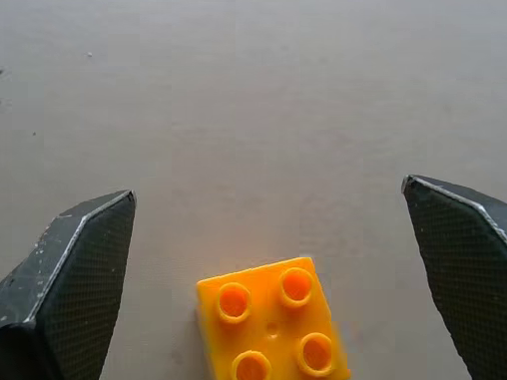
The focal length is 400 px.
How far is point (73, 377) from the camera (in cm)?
6.4
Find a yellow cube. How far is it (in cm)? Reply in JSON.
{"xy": [270, 334], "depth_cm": 10.4}
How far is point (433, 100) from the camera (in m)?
0.193
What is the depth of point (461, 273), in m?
0.076
